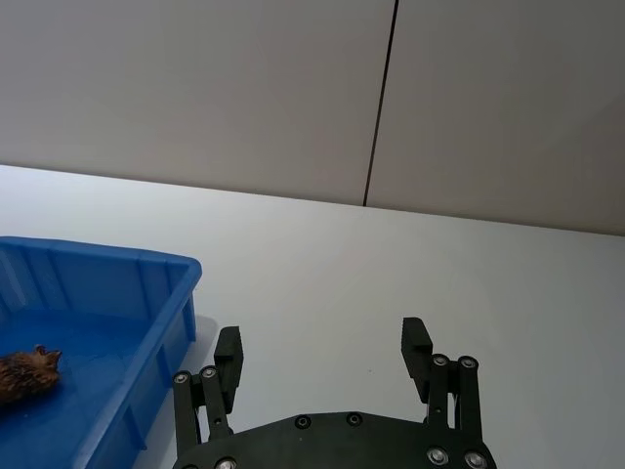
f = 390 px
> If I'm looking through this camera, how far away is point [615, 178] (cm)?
~49.6 cm.
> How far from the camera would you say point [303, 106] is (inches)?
~19.7 in.
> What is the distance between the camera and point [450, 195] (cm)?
~54.8 cm.
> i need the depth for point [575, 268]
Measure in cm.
~47.9 cm.
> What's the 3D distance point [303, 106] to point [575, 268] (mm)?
~402 mm.
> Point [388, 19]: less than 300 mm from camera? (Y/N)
N.
